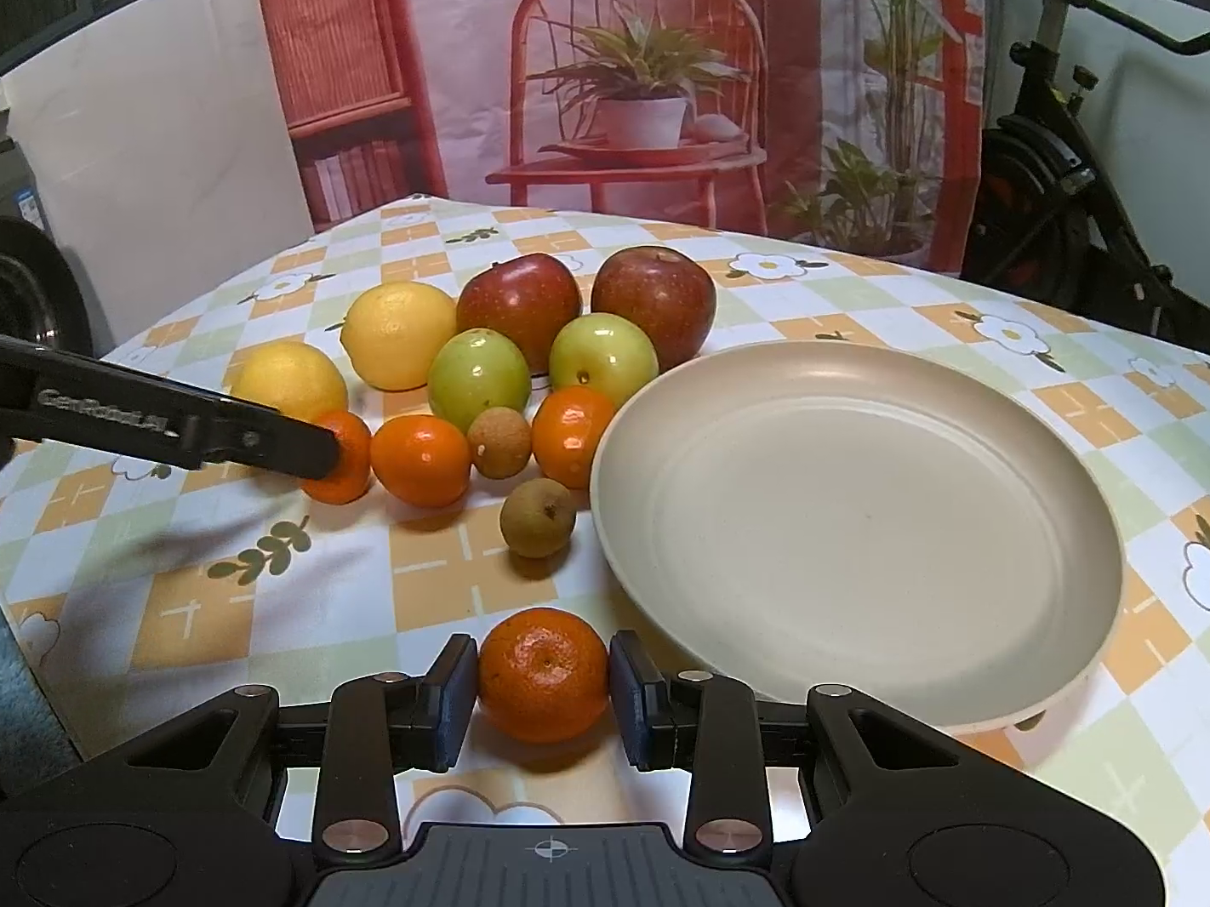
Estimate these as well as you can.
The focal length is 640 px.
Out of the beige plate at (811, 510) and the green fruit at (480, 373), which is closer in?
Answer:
beige plate
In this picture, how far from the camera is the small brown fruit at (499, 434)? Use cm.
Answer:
24.5
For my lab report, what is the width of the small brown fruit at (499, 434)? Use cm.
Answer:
2.4
